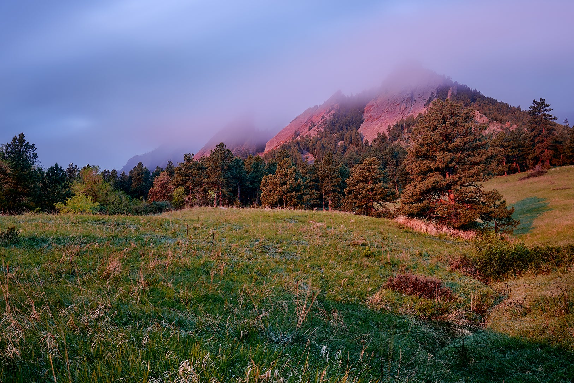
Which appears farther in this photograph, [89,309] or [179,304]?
[179,304]

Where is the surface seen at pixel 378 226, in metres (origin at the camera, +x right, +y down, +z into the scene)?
(6.89, 2.50, 19.36)

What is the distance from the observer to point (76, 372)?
2.16 metres

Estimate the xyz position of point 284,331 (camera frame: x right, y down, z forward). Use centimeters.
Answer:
(-5, 213, 409)

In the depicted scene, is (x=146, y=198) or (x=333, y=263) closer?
(x=333, y=263)

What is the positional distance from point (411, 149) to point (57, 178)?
47354 mm

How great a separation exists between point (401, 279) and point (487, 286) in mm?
3578

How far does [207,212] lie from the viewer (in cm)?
2534

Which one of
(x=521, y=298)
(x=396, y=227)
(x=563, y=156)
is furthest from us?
(x=563, y=156)

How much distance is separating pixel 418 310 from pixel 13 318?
7.89m

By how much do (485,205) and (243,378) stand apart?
23388 mm

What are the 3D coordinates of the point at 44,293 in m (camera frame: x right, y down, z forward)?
(-3.67, 1.52, 3.94)

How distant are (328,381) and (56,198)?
1858 inches

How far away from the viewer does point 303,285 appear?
7358mm

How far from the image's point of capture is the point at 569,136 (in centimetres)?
6136

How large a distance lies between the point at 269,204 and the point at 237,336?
47.1 meters

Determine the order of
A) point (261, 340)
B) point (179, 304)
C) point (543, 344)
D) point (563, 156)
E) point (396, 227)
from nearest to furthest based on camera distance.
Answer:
point (261, 340) < point (179, 304) < point (543, 344) < point (396, 227) < point (563, 156)

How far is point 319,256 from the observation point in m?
10.5

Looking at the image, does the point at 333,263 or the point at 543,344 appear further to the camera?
the point at 333,263

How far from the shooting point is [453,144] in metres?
20.2

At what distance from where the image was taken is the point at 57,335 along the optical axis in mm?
2740

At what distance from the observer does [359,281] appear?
8.30 m

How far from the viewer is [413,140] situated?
76.7 feet
